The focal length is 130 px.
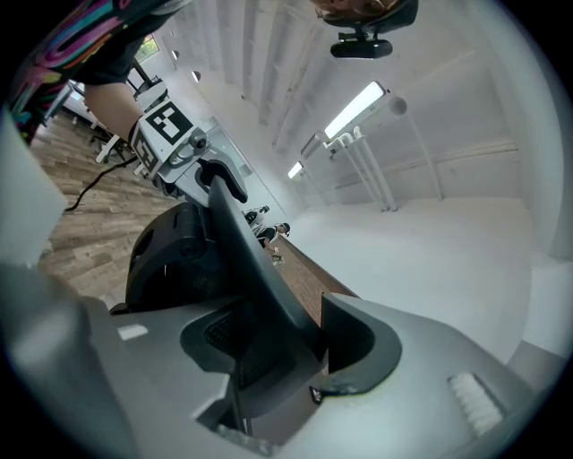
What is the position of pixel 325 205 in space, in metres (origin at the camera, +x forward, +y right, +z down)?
(4.092, 1.151, -0.700)

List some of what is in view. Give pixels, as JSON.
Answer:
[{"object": "backrest", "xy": [237, 241]}]

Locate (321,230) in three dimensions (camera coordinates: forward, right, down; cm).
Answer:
(286.2, 72.1, 5.5)

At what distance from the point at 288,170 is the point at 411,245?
4782 mm

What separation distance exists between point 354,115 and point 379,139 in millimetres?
603

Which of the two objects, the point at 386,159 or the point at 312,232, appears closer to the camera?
the point at 386,159

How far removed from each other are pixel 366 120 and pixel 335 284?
2328mm

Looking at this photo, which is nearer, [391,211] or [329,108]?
[391,211]

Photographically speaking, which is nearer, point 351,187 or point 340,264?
point 340,264

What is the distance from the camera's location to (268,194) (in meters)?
5.049

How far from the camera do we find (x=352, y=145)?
1578 millimetres

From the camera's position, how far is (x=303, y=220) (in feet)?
14.517

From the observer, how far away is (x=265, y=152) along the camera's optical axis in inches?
190.63

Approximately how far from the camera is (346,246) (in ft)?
6.185

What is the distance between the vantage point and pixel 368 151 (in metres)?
1.463

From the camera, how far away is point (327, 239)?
2406 mm

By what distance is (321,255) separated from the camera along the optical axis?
2.116 m

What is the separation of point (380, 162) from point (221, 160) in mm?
2426
